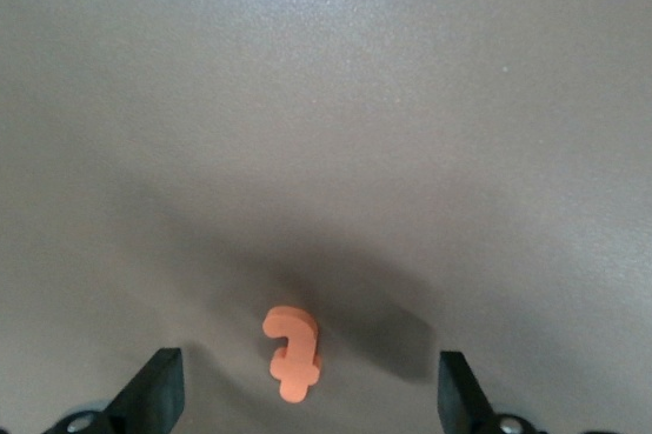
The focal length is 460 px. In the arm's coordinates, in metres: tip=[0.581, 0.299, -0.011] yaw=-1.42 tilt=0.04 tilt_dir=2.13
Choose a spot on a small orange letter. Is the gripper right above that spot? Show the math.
Small orange letter: pixel (297, 364)
Going straight down, the gripper lands at: (315, 363)
Gap right in the image ≈ -0.005 m
Gap up in the image ≈ 0.008 m
Image right, in the arm's axes = (cos(yaw), sin(yaw)) = (cos(-1.42), sin(-1.42)) = (0.150, -0.989)
Image up, in the arm's axes = (-sin(yaw), cos(yaw)) = (0.989, 0.150)
Move = gap right · image right + gap up · image up = -0.005 · (0.150, -0.989) + 0.008 · (0.989, 0.150) = (0.007, 0.006) m
New position = tip + move = (0.581, 0.299) + (0.007, 0.006) = (0.588, 0.305) m
Length of the move = √(0.007² + 0.006²) = 0.009 m
Lined up (within 0.02 m)? 0.009 < 0.02, so yes
